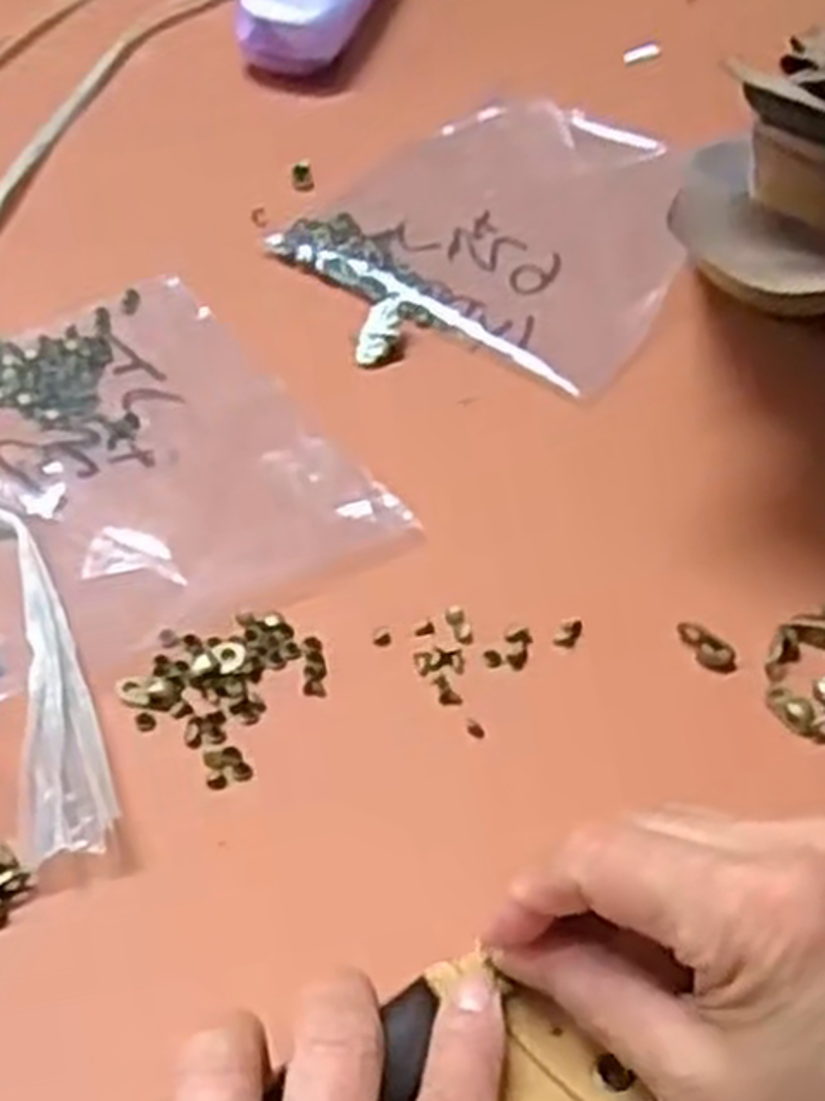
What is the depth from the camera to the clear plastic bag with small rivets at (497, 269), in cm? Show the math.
Opposite edges: (296, 220), (623, 369)
True size parallel to the image plane ≈ 13.9 cm
Apparent size = √((623 − 296)² + (369 − 220)²) = 359 px
Focal length ≈ 1350 px
Depth = focal length × true size ÷ apparent size = 1350 × 13.9 ÷ 359 = 52.3 cm
